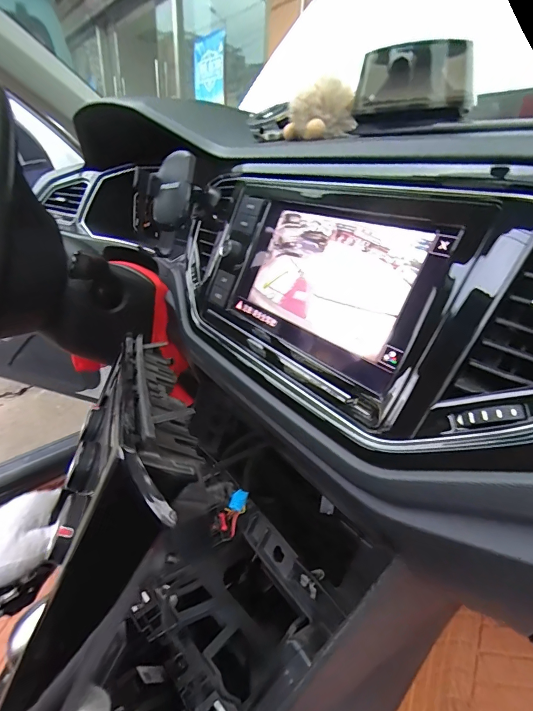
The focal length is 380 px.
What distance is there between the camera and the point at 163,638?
15.66 inches

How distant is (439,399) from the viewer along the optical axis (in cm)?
20.4

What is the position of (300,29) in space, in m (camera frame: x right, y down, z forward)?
(0.100, -0.964, 1.134)

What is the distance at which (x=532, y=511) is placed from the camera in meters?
0.176

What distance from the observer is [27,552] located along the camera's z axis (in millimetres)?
347

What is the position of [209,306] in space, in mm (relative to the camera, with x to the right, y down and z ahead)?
(-57, -49, 381)

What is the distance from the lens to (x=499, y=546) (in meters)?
0.193

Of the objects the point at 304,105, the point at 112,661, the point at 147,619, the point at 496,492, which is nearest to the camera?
the point at 496,492

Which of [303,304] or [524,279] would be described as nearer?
[524,279]

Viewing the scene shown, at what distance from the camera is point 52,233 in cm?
41.4

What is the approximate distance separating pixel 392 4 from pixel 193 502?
1652mm

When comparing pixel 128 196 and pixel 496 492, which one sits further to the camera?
pixel 128 196

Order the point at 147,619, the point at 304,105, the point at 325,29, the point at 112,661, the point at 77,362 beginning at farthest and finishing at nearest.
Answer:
the point at 325,29
the point at 77,362
the point at 147,619
the point at 304,105
the point at 112,661

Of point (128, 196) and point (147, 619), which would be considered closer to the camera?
point (147, 619)

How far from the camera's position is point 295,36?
1.132m

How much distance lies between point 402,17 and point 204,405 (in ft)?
4.987

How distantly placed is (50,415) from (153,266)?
145.1 centimetres

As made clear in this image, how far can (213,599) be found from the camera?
434 mm

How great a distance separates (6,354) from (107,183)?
740 millimetres

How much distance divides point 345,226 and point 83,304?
14.32 inches

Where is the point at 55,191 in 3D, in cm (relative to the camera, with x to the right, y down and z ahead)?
(-38.8, -30.1, 70.5)

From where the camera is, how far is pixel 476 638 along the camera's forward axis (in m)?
0.634

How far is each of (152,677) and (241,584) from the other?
17.5 centimetres
